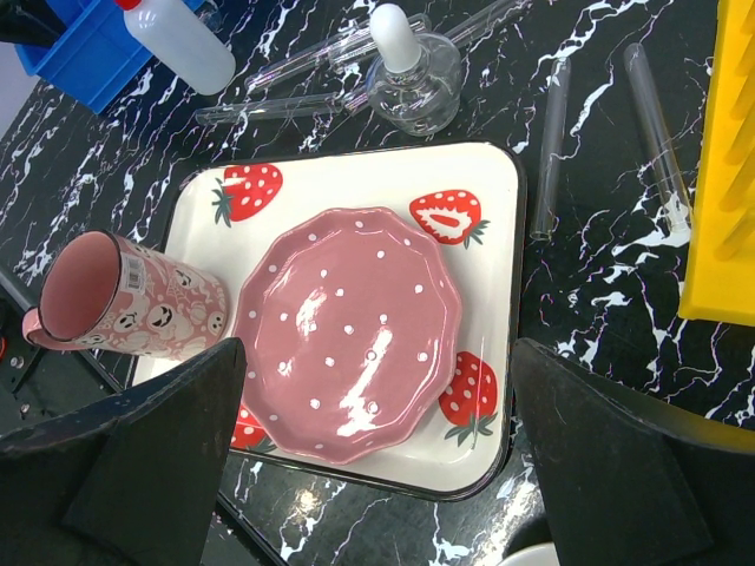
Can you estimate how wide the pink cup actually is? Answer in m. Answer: 0.084
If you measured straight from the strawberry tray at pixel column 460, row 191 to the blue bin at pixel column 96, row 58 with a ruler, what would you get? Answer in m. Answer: 0.483
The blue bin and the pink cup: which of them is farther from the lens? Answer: blue bin
